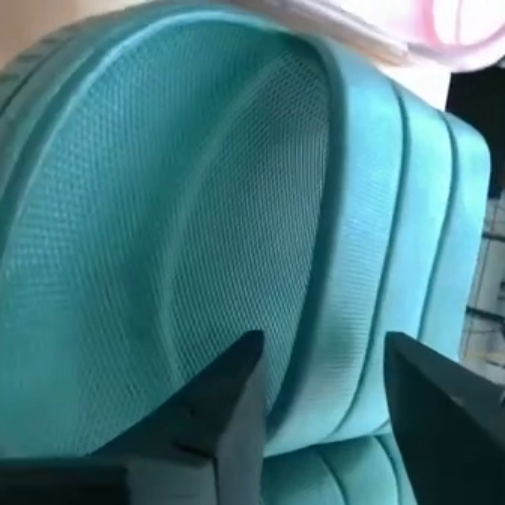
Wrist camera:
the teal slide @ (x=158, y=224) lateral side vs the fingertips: left
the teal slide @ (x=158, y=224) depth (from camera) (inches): 4
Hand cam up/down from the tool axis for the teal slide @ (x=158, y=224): up
